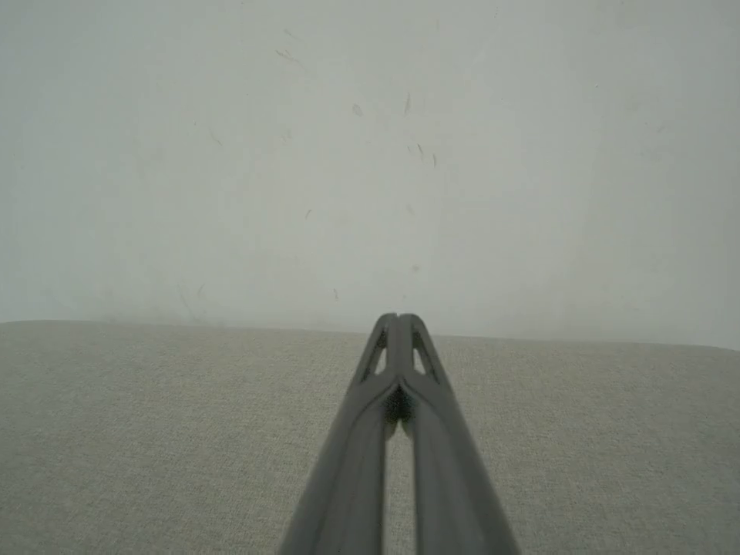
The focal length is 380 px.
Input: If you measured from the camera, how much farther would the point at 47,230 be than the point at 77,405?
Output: 30.1 cm
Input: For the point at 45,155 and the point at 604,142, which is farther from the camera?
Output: the point at 45,155
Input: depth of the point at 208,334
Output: 45.5 cm
